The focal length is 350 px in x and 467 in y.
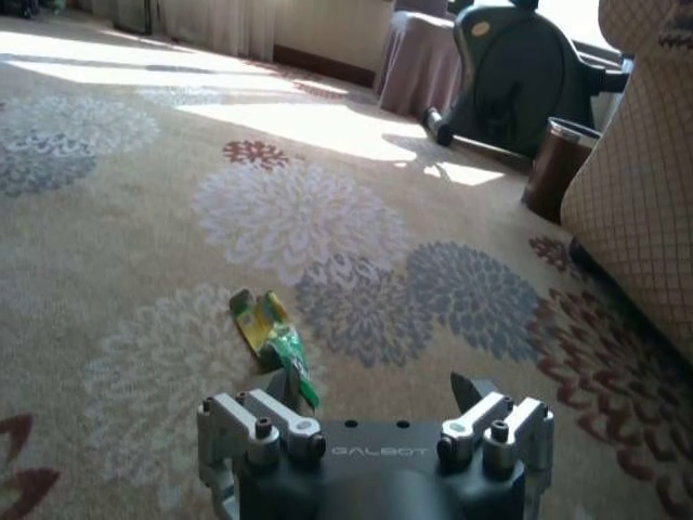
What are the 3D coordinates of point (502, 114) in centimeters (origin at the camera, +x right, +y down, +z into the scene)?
(82.2, -60.5, 191.0)

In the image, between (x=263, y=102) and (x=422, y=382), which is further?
(x=263, y=102)

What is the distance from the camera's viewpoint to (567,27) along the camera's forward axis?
2646 millimetres

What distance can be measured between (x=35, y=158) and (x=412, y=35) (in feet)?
5.998

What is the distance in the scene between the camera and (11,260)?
0.591 meters

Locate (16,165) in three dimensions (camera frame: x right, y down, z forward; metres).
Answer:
(-0.771, -0.168, 0.806)

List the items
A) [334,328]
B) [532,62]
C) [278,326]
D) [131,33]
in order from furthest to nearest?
[131,33]
[532,62]
[334,328]
[278,326]

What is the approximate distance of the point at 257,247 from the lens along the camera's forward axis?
78.1 cm

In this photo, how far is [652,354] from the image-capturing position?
817 millimetres

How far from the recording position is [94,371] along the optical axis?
478 millimetres

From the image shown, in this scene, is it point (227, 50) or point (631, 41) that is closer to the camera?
point (631, 41)

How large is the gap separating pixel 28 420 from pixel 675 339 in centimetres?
113.1

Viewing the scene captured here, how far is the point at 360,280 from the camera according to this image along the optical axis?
0.775 m

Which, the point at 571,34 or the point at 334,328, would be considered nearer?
the point at 334,328

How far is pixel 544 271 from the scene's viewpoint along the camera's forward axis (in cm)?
100.8

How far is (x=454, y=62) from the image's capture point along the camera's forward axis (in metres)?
2.131

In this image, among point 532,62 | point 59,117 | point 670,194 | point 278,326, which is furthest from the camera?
point 532,62

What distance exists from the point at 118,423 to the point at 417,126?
1871mm

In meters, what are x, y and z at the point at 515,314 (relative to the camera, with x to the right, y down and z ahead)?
(0.379, 0.090, 0.811)

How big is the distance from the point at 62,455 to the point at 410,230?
32.59 inches

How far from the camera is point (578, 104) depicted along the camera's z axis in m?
1.913

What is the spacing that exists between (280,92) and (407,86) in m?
0.770

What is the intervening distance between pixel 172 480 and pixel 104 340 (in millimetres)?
220
